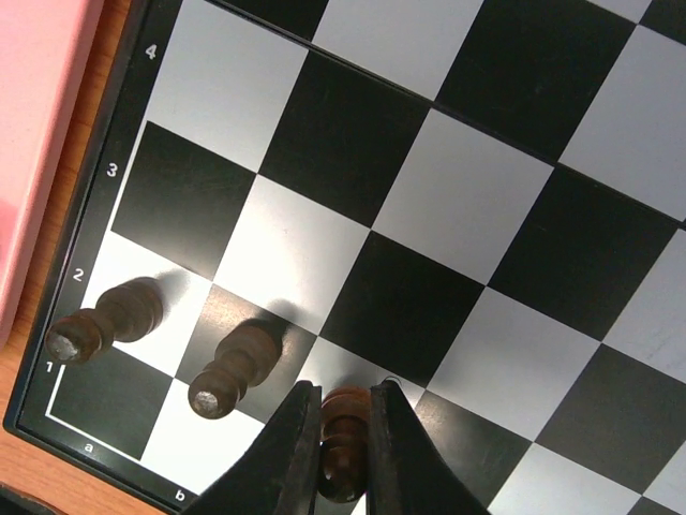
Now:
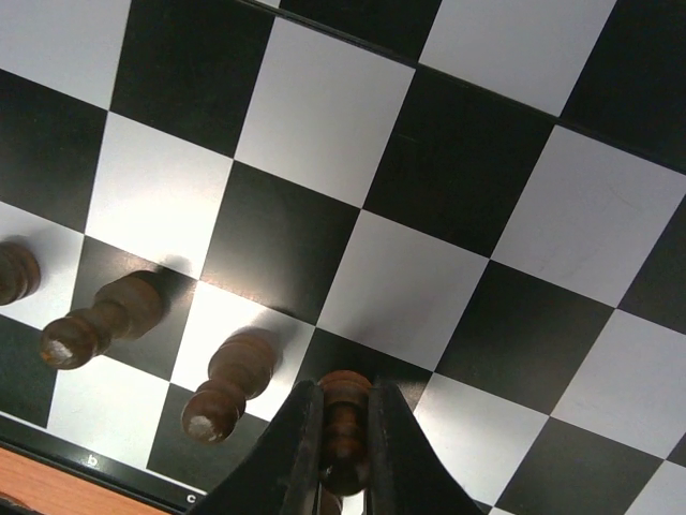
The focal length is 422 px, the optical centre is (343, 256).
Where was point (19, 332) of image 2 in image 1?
[130, 366]
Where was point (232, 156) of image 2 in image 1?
[369, 226]
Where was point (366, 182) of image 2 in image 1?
[493, 263]
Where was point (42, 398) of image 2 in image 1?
[142, 430]
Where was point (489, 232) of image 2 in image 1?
[603, 318]
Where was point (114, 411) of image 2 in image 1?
[211, 450]
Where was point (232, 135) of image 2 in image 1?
[372, 207]
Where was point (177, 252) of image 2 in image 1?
[301, 308]
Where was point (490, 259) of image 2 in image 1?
[601, 342]
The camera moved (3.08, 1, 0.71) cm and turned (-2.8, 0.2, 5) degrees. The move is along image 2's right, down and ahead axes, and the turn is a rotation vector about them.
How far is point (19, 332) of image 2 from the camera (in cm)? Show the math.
In image 1: (130, 366)
Lens distortion: small
Corrected for the turn = (130, 366) rotated by (2.8, -0.2, -5) degrees = (140, 362)
Disparity in x = 140 - 19 = 121 px
Pixels from centre = 140 - 343 = -203 px
Depth = (focal length × move right - pixels from centre × move ahead) / disparity = (422 × 3.08 - (-203) × 0.71) / 121 = (1299.76 - (-144.13)) / 121 = 1443.89 / 121 = 11.9 cm
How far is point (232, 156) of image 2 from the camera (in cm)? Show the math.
In image 1: (369, 226)
Lens distortion: small
Corrected for the turn = (369, 226) rotated by (2.8, -0.2, -5) degrees = (364, 203)
Disparity in x = 364 - 232 = 132 px
Pixels from centre = 364 - 343 = 21 px
Depth = (focal length × move right - pixels from centre × move ahead) / disparity = (422 × 3.08 - 21 × 0.71) / 132 = (1299.76 - 14.91) / 132 = 1284.85 / 132 = 9.7 cm
